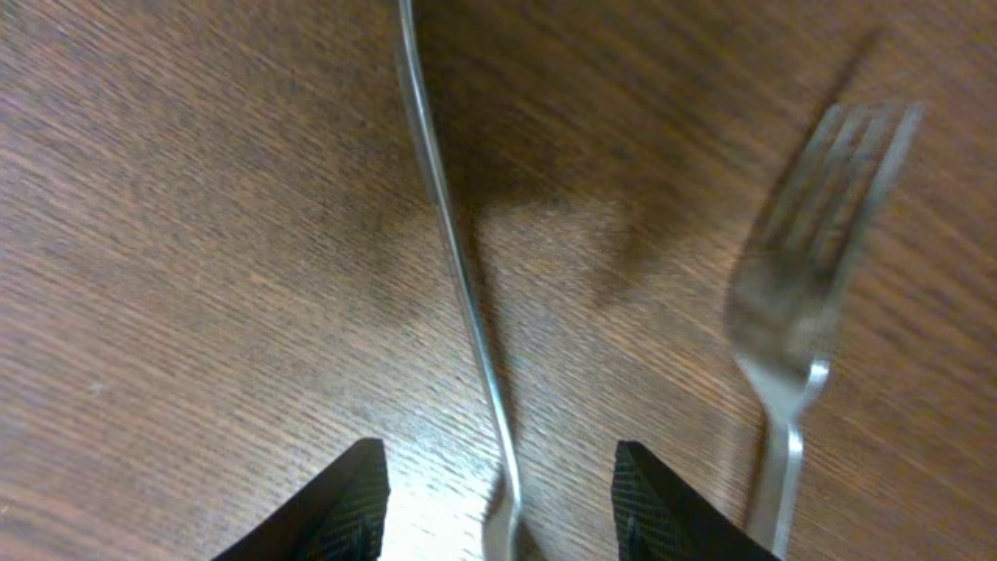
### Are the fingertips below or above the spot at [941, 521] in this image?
Above.

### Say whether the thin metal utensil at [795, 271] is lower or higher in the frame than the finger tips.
Higher.

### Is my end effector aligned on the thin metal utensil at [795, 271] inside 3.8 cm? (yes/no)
No.

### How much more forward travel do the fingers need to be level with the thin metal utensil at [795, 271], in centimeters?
Roughly 4.3 cm.

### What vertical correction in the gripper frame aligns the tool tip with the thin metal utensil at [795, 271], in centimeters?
2.1 cm up.

